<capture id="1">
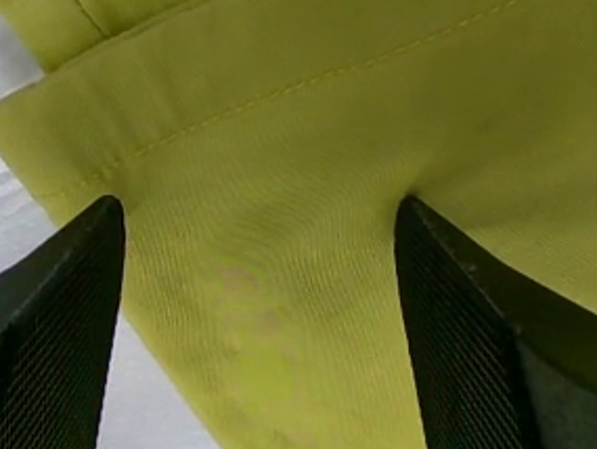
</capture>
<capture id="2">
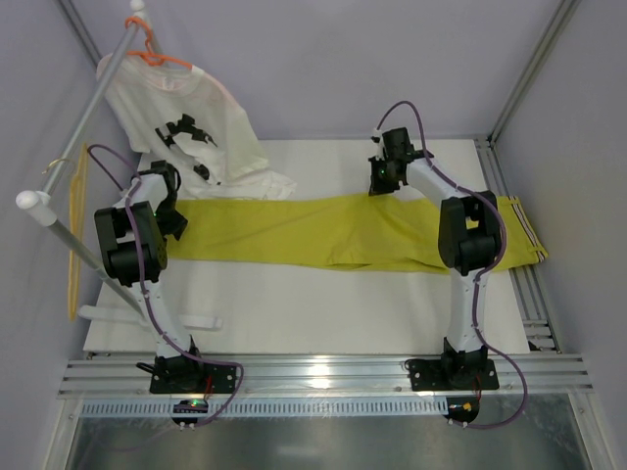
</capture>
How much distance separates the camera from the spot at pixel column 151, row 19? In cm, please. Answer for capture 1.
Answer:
14.1 cm
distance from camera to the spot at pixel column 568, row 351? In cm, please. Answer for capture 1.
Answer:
8.4 cm
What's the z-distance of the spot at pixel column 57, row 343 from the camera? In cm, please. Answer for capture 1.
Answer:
10.2 cm
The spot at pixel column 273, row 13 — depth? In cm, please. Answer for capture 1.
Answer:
13.5 cm
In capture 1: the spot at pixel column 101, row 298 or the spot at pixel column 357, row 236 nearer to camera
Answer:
the spot at pixel column 101, row 298
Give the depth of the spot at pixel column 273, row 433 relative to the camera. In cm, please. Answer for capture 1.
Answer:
19.5 cm
